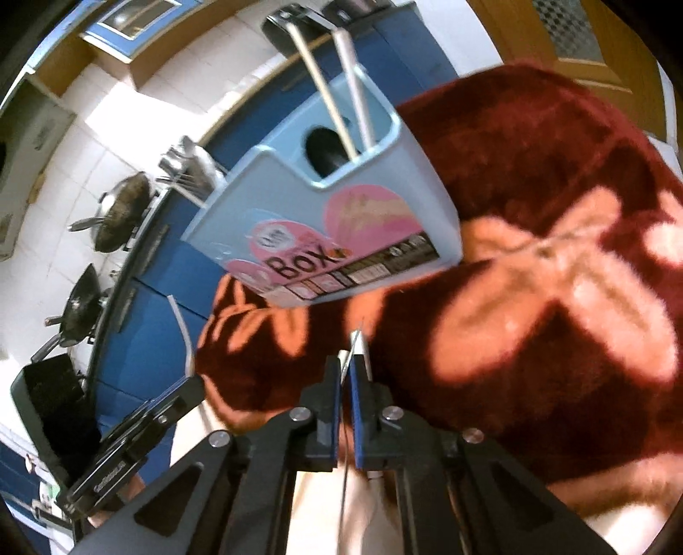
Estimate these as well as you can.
The straight-line distance between the utensil box @ (324, 222) and the surface at (473, 105) is 9.3 inches.
The surface at (241, 123) has a depth from the camera of 22.3 inches.
The camera sees the surface at (494, 400) at a depth of 3.8 inches.
Looking at the surface at (473, 105) and the utensil box @ (324, 222), the camera sits closer to the utensil box @ (324, 222).
